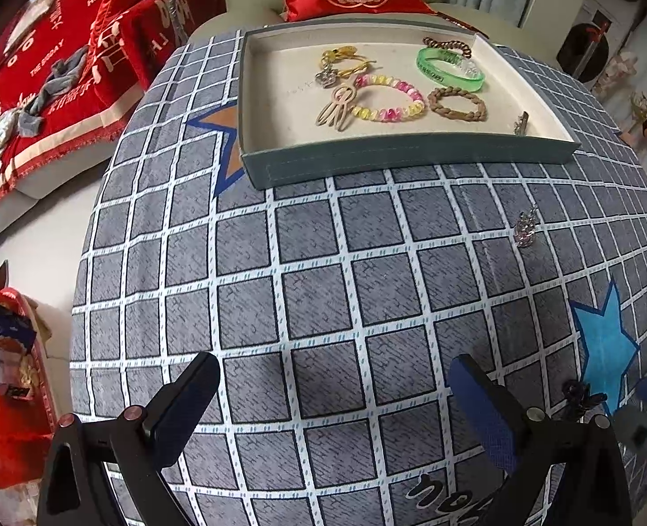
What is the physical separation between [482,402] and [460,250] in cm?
10.1

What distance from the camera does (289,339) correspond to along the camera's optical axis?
14.0cm

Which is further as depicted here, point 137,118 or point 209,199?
point 137,118

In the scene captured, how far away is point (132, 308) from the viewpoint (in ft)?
0.488

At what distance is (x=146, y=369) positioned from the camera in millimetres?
135

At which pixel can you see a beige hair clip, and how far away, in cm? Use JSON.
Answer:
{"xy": [337, 109], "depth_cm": 18.5}

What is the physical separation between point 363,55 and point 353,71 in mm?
56

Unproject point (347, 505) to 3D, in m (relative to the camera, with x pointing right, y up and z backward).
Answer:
(0.011, -0.131, -0.106)

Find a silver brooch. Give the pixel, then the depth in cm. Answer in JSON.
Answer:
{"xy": [525, 227], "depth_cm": 15.6}

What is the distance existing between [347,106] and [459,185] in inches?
3.96

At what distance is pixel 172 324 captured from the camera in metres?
0.144

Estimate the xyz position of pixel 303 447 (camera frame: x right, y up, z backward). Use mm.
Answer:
(-11, -96, -119)

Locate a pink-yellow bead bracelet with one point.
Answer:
(391, 98)

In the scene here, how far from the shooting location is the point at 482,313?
140 millimetres

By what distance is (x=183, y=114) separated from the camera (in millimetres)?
209

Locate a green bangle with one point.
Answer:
[449,68]

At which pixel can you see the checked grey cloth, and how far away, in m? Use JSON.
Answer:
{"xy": [313, 292], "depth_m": 0.148}

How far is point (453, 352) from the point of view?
133mm

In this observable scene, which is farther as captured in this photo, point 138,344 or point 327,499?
point 138,344

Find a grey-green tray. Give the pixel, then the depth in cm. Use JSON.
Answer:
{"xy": [402, 158], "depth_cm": 16.5}

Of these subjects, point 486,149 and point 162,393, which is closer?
point 162,393

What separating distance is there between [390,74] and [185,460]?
1.125 ft

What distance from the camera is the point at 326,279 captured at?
0.492 feet
